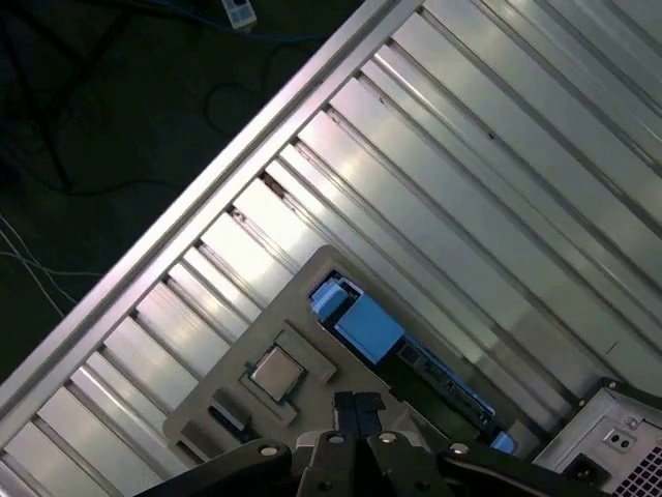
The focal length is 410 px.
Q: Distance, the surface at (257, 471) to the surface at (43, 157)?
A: 1.376 m.
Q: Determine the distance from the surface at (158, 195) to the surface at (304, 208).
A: 0.954 m.
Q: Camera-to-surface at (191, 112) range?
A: 1.182 m.
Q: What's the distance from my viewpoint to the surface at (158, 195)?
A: 1.175 m.
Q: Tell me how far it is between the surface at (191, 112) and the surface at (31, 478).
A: 1.042 m.
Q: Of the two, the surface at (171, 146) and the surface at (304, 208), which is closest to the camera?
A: The surface at (304, 208).
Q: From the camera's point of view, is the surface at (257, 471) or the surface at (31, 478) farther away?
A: The surface at (31, 478).
